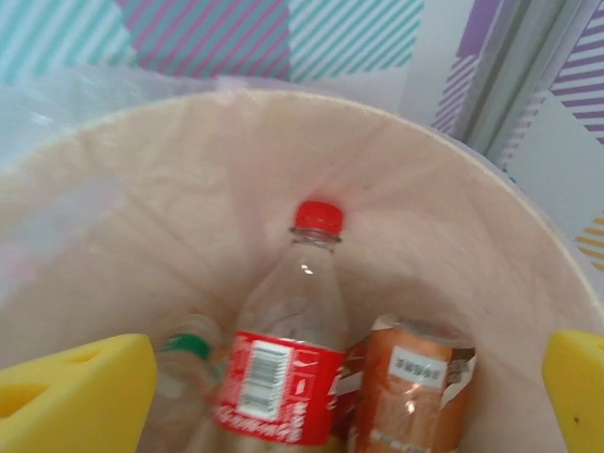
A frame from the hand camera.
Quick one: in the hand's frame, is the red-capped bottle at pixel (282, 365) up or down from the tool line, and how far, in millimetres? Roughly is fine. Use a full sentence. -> The TCP, moving up or down in gripper coordinates to center on the red-capped bottle at pixel (282, 365), needs to go 95 mm down.
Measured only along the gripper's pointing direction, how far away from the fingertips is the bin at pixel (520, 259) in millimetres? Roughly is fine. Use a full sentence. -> The approach-axis offset between the TCP and the bin at pixel (520, 259) is 87 mm.
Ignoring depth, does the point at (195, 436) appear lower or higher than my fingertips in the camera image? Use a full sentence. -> The point at (195, 436) is lower in the camera image.
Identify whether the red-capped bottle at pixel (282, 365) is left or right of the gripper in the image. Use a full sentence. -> The red-capped bottle at pixel (282, 365) is positioned to the gripper's left.
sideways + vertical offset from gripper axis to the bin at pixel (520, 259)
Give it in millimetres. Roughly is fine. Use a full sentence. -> To center the bin at pixel (520, 259) on the tool axis, the gripper moves 77 mm right and 35 mm down.
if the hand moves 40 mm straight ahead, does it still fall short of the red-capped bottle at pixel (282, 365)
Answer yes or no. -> yes
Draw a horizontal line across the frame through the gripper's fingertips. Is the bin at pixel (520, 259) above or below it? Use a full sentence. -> In the frame, the bin at pixel (520, 259) is above the gripper's fingertips.
